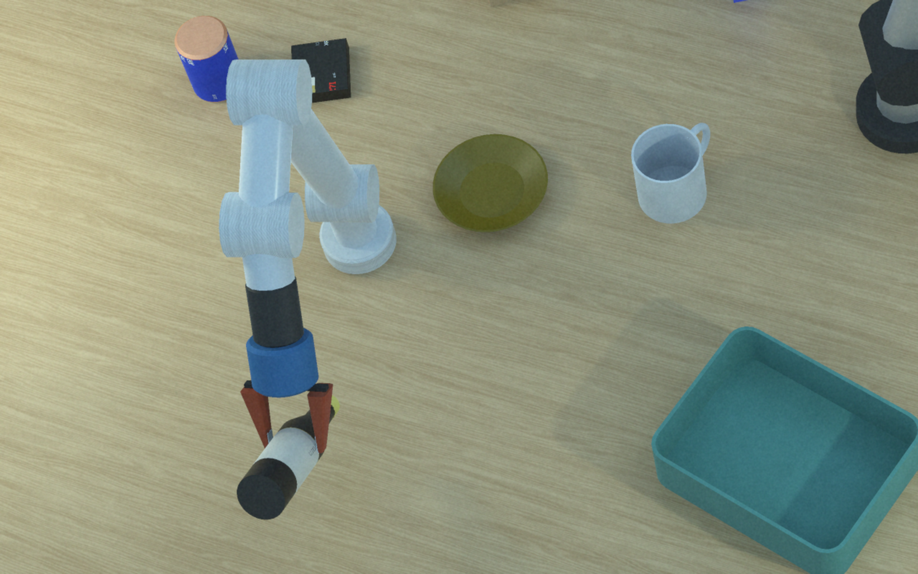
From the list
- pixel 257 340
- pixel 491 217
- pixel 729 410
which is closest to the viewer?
pixel 257 340

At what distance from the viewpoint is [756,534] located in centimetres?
293.8

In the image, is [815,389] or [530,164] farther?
[530,164]

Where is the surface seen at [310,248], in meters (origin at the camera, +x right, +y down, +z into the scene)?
(-0.198, -0.051, 3.272)

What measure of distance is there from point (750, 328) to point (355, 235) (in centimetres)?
53.7

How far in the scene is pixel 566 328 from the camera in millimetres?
3150

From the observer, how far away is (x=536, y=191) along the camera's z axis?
127.81 inches

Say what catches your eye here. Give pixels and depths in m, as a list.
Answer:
- mug (670, 171): 3.242 m
- can (206, 56): 3.326 m

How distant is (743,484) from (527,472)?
269mm

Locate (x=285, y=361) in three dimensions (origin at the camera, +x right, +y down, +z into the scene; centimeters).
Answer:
(-20.1, 8.6, 284.7)

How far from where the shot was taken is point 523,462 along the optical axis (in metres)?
3.062

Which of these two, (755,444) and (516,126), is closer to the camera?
(755,444)

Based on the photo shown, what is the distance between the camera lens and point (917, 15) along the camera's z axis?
3.001m

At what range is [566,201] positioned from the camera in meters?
3.249

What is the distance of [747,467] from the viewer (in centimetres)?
300.8

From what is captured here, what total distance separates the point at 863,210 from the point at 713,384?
0.327m

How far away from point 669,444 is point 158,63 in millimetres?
965

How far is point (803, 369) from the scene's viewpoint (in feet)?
9.888
